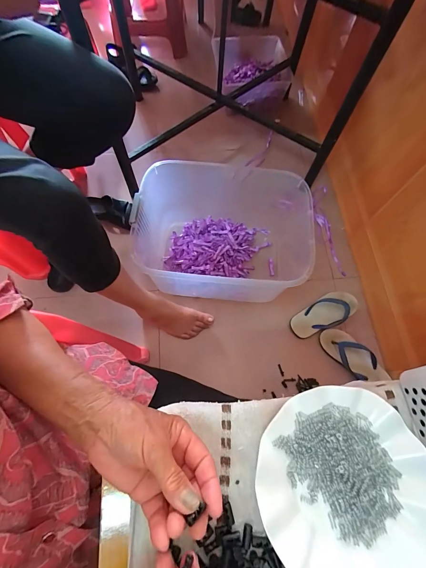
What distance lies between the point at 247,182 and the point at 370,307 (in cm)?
57.6

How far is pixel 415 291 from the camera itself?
2.377 ft

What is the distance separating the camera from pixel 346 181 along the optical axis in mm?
980

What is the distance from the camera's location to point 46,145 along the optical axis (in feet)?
2.073

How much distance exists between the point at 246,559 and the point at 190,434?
131mm

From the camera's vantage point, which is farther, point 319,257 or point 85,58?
point 319,257

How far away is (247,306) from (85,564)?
0.673 meters

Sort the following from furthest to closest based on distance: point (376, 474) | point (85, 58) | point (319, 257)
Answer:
point (319, 257)
point (85, 58)
point (376, 474)

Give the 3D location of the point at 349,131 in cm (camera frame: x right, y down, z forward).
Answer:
(44.2, -49.4, 87.3)

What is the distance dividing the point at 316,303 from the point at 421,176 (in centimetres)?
42.7

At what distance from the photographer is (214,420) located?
31.4cm

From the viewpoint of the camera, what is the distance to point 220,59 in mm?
916

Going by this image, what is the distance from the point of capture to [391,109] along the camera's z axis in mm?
760

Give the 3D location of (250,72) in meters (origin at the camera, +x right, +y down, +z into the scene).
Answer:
(0.161, -0.900, 1.142)

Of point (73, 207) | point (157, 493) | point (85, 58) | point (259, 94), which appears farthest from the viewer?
point (259, 94)

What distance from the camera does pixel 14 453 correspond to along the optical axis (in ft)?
0.761

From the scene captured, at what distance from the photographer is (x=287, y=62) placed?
1.064 meters

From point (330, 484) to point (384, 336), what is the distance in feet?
2.265

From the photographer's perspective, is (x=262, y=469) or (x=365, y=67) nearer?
(x=262, y=469)

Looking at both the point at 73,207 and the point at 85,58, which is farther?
the point at 85,58

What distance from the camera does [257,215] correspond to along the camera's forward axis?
952 millimetres

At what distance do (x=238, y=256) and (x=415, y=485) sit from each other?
2.341 ft

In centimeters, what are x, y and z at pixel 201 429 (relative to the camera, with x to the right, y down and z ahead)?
(-1.3, 16.7, 30.9)
